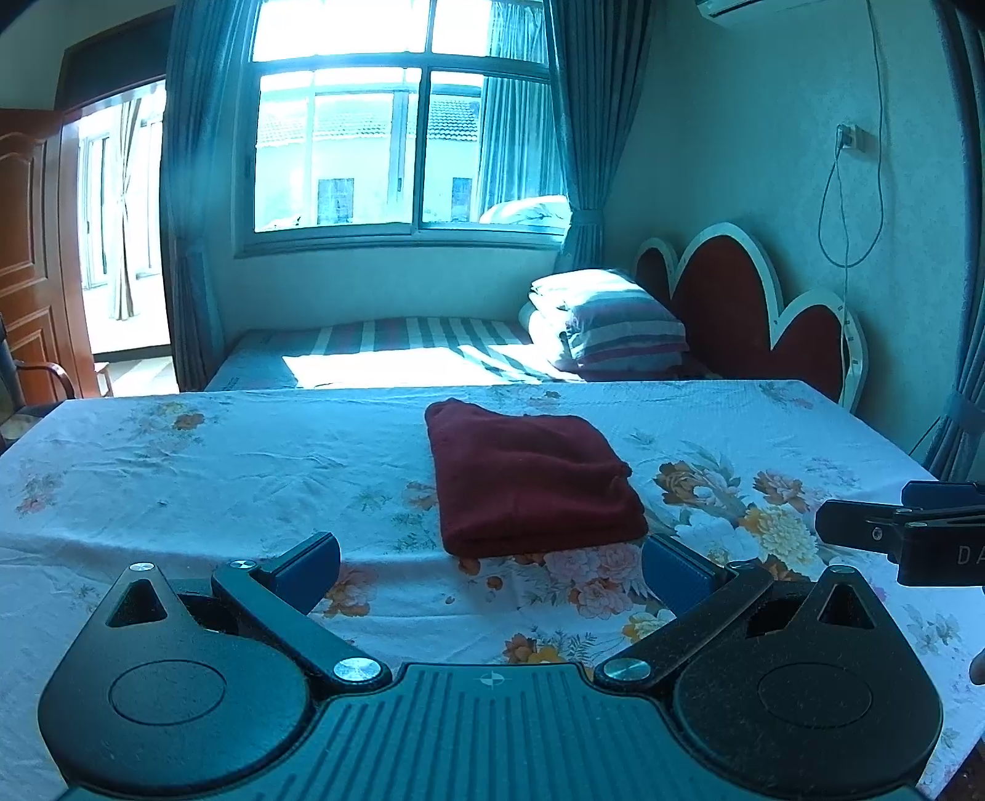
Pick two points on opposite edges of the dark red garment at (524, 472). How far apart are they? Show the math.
Real size ≈ 21.7 cm
Endpoints: (436, 483), (622, 460)
Size in the image = √((622 - 436)² + (483 - 460)²) = 187 px
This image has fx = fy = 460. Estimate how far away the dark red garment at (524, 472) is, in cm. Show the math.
Depth = focal length × real size / size in the image = 460 × 21.7 / 187 = 53.4 cm
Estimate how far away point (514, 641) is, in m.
0.360
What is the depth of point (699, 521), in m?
0.507
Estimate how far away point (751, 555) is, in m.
0.452
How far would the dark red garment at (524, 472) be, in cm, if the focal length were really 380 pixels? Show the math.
Depth = focal length × real size / size in the image = 380 × 21.7 / 187 = 44.1 cm
